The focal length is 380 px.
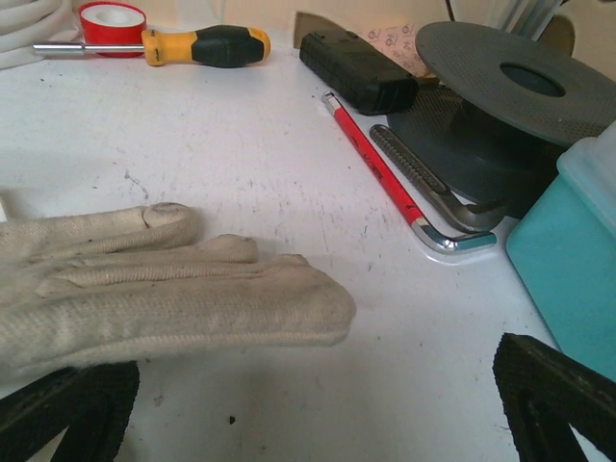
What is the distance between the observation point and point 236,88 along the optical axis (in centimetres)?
32.0

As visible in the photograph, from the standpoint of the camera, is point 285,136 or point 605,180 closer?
point 605,180

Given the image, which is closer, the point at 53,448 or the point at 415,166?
the point at 53,448

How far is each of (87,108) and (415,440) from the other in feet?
0.93

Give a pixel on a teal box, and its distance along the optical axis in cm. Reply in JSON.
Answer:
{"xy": [568, 241], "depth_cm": 20.0}

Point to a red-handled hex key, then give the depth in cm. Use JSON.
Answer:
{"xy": [380, 168], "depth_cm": 27.1}

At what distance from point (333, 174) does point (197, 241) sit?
4.44 inches

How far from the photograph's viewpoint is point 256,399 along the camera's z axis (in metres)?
0.16

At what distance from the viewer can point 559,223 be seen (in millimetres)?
205

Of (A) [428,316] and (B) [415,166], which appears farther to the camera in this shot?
(B) [415,166]

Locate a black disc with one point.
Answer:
[520,77]

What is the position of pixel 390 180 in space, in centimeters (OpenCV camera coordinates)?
(6.0, -3.5, 26.4)

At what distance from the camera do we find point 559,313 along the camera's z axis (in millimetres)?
204

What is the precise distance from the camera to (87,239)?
0.17m

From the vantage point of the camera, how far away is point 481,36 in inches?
13.08

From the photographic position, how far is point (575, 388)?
0.07 m

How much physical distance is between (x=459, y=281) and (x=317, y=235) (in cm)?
9.2

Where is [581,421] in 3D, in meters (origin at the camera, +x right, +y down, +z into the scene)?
(0.049, 0.034, 0.065)

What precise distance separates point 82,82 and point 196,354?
0.766 ft

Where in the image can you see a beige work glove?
(144, 289)

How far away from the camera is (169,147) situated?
0.828 ft
